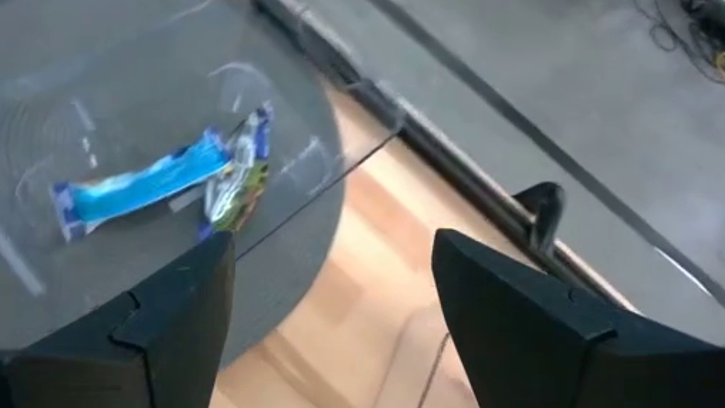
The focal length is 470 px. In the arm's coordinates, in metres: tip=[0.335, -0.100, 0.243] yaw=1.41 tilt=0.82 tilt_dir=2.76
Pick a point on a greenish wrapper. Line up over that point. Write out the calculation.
Greenish wrapper: pixel (236, 200)
Going straight down, the gripper lands at: (234, 346)
Error right in the image ~ -0.008 m
Error up in the image ~ 0.103 m
Image right, in the arm's axes = (cos(yaw), sin(yaw)) = (cos(1.41), sin(1.41)) = (0.160, 0.987)
Image up, in the arm's axes = (-sin(yaw), cos(yaw)) = (-0.987, 0.160)
Move = error right * image right + error up * image up = -0.008 * (0.160, 0.987) + 0.103 * (-0.987, 0.160) = (-0.103, 0.009) m
Target = tip + move = (0.335, -0.100) + (-0.103, 0.009) = (0.232, -0.091) m
Distance to move = sqrt((-0.103)**2 + 0.009**2) = 0.103 m
Lined up before the move (within 0.02 m)? 0.103 >= 0.02, so no
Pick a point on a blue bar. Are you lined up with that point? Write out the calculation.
Blue bar: pixel (139, 186)
Going straight down, the gripper lands at: (234, 346)
Error right in the image ~ -0.079 m
Error up in the image ~ 0.104 m
Image right, in the arm's axes = (cos(yaw), sin(yaw)) = (cos(1.41), sin(1.41)) = (0.160, 0.987)
Image up, in the arm's axes = (-sin(yaw), cos(yaw)) = (-0.987, 0.160)
Move = error right * image right + error up * image up = -0.079 * (0.160, 0.987) + 0.104 * (-0.987, 0.160) = (-0.115, -0.061) m
Target = tip + move = (0.335, -0.100) + (-0.115, -0.061) = (0.220, -0.161) m
Distance to move = sqrt((-0.115)**2 + (-0.061)**2) = 0.130 m
Lined up (within 0.02 m)? 0.130 >= 0.02, so no
